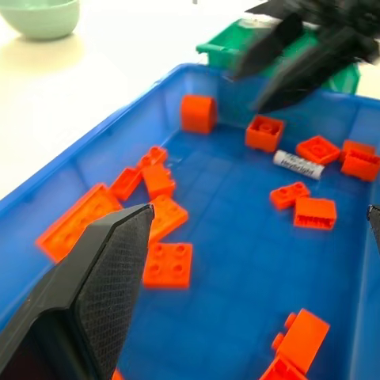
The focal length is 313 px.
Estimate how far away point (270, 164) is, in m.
0.292
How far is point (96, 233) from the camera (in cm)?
7.4
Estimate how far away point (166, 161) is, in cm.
29.4
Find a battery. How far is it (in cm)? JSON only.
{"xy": [298, 165], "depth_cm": 27.8}
